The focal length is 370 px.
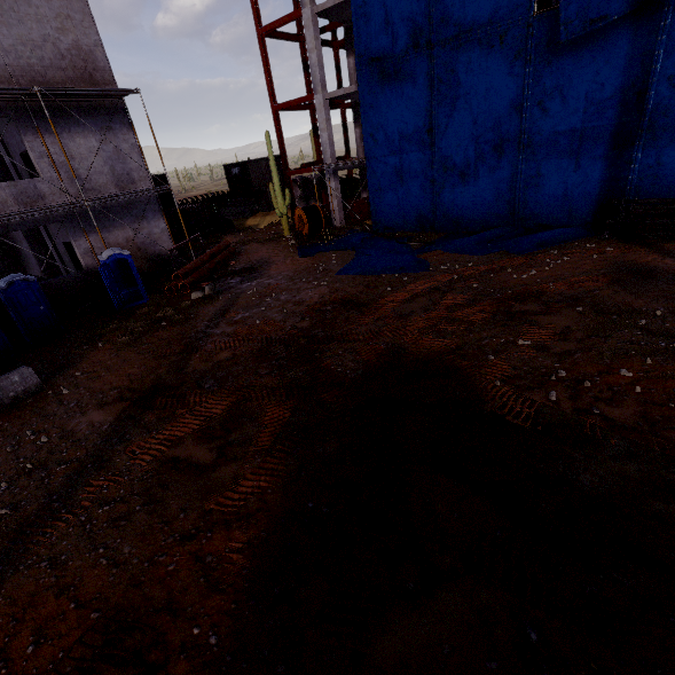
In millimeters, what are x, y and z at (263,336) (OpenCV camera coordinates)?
(-2398, -28, 11710)

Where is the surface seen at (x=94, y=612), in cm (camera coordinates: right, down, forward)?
(-308, 348, 452)

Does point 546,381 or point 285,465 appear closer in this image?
point 285,465

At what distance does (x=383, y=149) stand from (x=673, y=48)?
11.4m

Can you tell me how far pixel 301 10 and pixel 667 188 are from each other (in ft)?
66.7

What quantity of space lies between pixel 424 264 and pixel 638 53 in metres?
9.99

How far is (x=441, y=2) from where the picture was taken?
15740 mm

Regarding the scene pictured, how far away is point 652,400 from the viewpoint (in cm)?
646

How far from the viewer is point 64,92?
1431 centimetres

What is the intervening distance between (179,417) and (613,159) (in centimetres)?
1810

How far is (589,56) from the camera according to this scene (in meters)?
13.9

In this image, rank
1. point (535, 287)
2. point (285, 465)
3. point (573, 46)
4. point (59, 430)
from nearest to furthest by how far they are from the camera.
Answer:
point (285, 465)
point (59, 430)
point (535, 287)
point (573, 46)

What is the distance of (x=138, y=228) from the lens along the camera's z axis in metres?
18.8

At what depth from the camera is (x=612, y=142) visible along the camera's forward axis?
47.7ft

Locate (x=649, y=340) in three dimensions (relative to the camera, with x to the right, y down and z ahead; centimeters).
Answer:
(682, 8, 810)

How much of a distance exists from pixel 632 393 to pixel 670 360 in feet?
5.23

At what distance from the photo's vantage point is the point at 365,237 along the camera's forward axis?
20879mm

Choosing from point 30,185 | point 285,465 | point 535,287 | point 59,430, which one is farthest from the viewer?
point 30,185

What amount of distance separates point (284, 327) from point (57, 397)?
647 cm

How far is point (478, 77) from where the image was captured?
634 inches

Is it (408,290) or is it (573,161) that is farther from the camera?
(573,161)

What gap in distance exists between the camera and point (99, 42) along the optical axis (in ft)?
53.9

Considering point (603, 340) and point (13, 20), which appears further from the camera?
point (13, 20)
